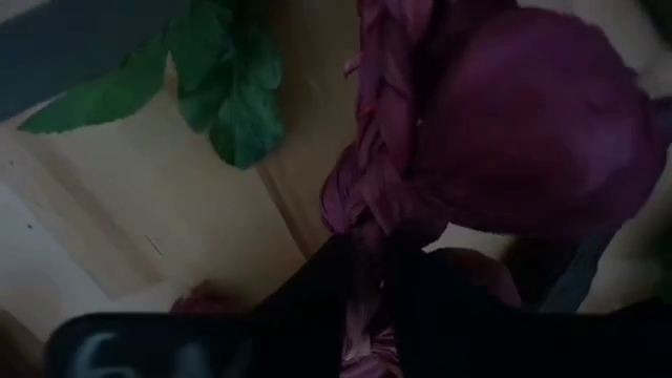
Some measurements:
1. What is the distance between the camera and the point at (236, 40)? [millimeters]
118
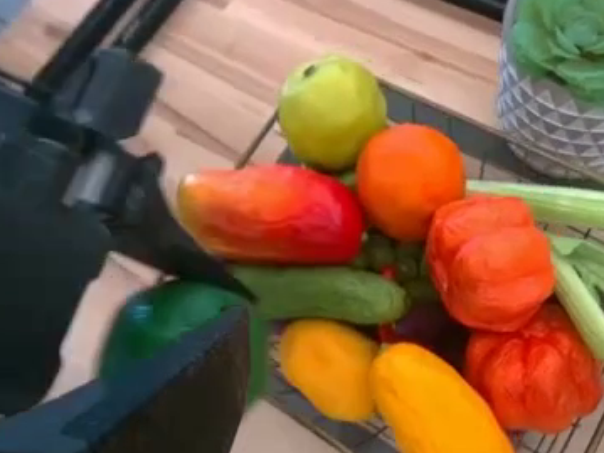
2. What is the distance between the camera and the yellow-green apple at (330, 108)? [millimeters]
344
